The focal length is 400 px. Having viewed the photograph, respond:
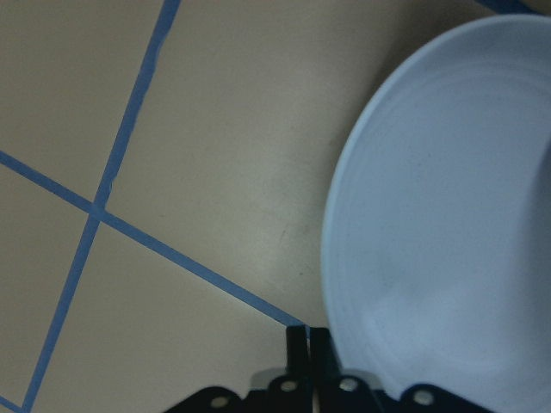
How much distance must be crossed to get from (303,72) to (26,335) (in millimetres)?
323

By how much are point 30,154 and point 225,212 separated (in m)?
0.154

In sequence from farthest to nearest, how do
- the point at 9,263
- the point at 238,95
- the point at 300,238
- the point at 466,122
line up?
1. the point at 9,263
2. the point at 300,238
3. the point at 238,95
4. the point at 466,122

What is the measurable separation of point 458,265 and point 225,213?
15.2 cm

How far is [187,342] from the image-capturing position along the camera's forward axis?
1.042 ft

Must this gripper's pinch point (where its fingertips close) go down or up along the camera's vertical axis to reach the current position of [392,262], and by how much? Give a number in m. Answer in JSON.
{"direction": "up", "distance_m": 0.031}

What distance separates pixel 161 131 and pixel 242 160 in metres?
0.059

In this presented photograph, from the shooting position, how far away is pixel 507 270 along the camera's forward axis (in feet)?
0.658

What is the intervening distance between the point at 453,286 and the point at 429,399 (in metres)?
0.109

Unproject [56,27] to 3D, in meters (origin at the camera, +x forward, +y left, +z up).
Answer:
(0.263, 0.146, 0.119)

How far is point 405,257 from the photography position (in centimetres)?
19.4

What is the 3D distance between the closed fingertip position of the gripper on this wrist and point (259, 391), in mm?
48

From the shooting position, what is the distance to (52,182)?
0.979 ft

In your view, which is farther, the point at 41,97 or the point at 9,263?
the point at 9,263

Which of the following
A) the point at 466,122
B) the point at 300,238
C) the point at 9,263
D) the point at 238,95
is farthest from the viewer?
the point at 9,263

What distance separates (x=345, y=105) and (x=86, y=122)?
17.9 cm

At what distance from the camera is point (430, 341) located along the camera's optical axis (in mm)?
197

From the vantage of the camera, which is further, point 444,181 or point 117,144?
point 117,144

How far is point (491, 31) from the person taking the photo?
0.545 ft

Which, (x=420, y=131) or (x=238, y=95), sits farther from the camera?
(x=238, y=95)

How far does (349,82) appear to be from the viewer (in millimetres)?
239

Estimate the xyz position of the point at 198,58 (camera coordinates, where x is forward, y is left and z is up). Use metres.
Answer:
(0.251, 0.050, 0.095)

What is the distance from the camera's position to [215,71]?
252 mm

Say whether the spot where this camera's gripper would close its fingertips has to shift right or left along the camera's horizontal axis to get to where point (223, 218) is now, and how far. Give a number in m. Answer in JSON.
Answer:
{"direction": "left", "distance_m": 0.051}

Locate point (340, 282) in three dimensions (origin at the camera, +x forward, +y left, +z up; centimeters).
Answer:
(18.2, -2.8, -3.4)

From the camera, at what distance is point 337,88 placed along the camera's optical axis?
9.49 inches

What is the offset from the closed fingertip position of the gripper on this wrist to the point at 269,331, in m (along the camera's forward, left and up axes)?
(0.140, 0.018, -0.035)
